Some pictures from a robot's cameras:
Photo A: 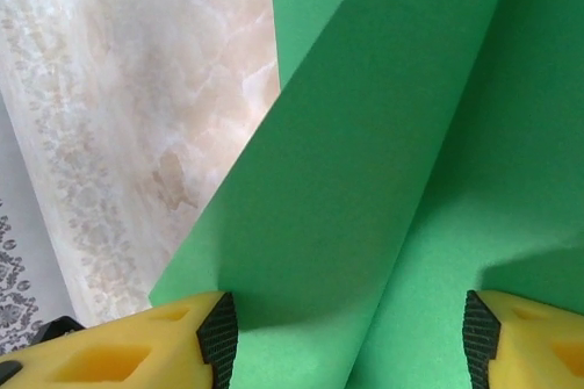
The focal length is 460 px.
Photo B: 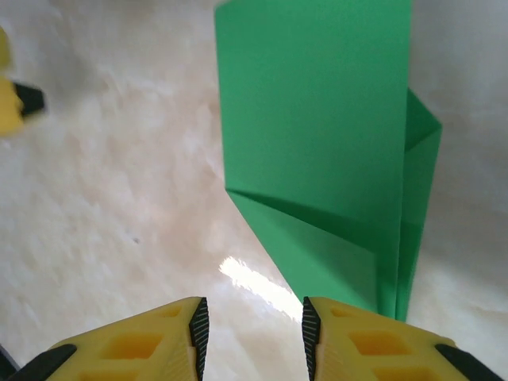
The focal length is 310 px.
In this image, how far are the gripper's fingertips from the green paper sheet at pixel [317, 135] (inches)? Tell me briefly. Close to 3.4 in.
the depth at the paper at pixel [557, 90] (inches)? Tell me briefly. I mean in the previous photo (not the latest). Estimated at 2.8 in.
